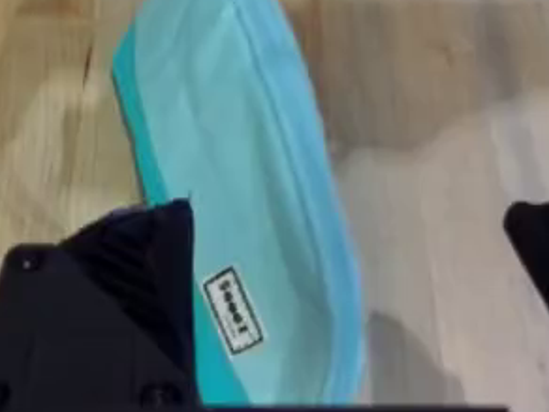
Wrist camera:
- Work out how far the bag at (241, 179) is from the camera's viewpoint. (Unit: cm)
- 28.1 cm from the camera.
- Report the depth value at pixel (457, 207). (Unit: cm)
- Maybe 37.2 cm.
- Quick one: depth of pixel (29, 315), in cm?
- The depth is 12.0 cm.
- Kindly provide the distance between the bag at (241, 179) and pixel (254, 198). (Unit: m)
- About 0.011 m.
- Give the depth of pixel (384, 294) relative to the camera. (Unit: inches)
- I'd say 13.6 in.
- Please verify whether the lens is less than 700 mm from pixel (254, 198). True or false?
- true
